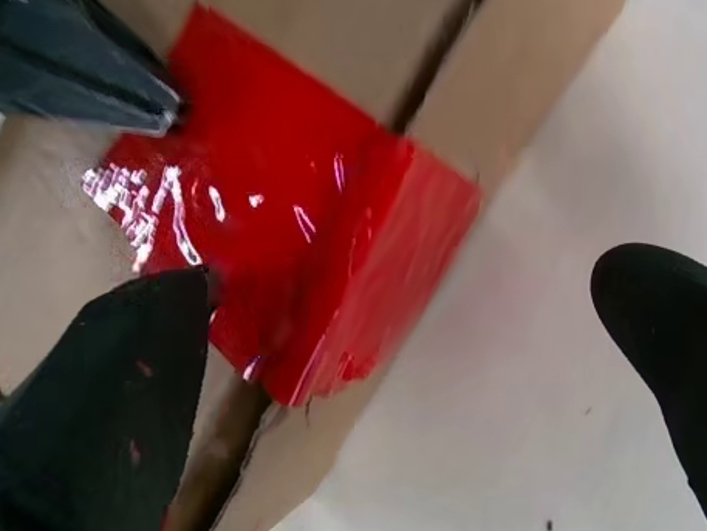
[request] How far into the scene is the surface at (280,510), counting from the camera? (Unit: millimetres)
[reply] Maybe 144 mm.
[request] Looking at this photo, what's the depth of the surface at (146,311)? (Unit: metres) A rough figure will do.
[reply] I'd say 0.08 m.
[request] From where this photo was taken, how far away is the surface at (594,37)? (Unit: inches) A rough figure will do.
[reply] 5 in, roughly.
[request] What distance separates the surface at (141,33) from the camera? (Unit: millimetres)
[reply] 123 mm or so.
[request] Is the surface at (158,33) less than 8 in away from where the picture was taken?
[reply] Yes
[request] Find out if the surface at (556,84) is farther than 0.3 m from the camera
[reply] No
